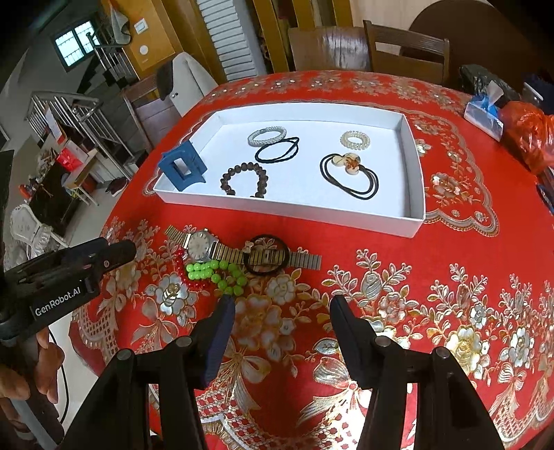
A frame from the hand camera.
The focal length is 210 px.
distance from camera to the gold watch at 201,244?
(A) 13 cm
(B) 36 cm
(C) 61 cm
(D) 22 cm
D
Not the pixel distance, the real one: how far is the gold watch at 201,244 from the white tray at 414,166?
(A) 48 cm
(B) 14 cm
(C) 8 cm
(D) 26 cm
D
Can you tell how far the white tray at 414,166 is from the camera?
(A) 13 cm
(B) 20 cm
B
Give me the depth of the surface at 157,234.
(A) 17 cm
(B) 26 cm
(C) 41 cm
B
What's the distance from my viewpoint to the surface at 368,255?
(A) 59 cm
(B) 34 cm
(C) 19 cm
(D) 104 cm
C
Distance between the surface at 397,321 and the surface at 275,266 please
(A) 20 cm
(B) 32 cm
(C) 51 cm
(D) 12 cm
D
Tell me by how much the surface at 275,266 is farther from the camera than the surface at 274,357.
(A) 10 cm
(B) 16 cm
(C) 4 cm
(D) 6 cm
C
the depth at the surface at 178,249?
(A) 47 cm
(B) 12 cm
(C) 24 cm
C
